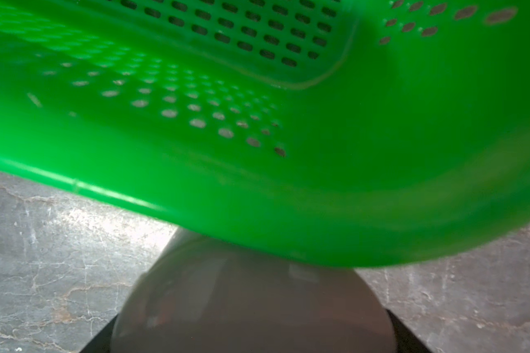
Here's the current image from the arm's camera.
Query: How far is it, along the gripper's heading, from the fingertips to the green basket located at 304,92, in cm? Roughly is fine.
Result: 8 centimeters.
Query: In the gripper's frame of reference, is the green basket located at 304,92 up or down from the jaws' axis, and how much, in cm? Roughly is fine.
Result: 6 centimeters up.
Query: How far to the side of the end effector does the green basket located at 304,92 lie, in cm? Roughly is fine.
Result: 3 centimeters to the right.
